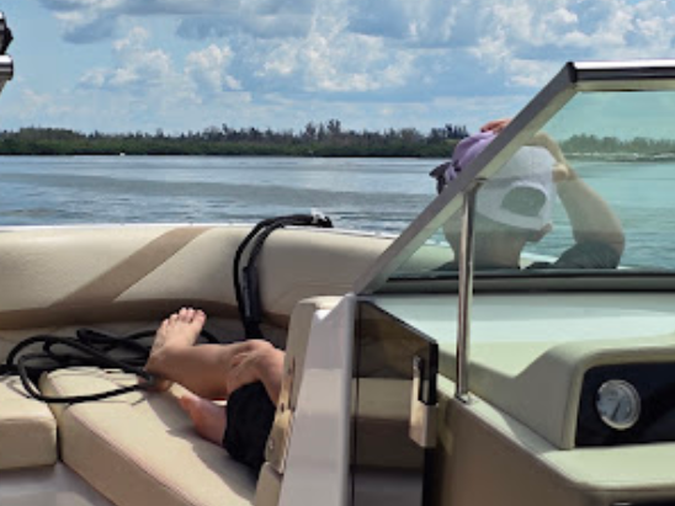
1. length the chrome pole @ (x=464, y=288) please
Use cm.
Approx. 35.9 cm.
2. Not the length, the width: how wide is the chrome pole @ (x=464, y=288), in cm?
Approx. 1.6 cm.
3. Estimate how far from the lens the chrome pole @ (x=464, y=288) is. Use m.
Approx. 2.838 m.
